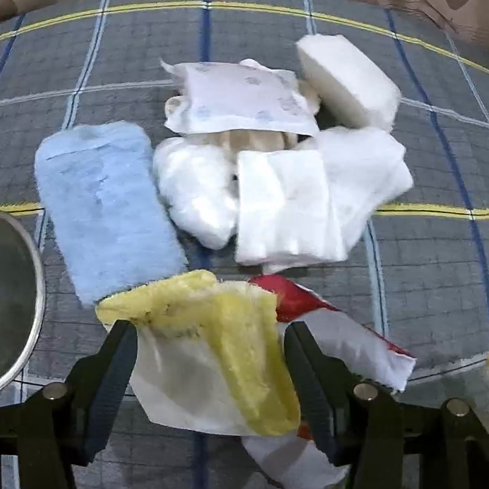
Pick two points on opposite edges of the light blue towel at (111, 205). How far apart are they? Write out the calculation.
Real size ≈ 5.6 cm
Edges: (53, 225), (156, 191)
Apparent size = sqrt((156 - 53)^2 + (225 - 191)^2) = 108 px
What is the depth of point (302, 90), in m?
0.201
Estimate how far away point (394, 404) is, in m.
0.066
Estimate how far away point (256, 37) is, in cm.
25.7
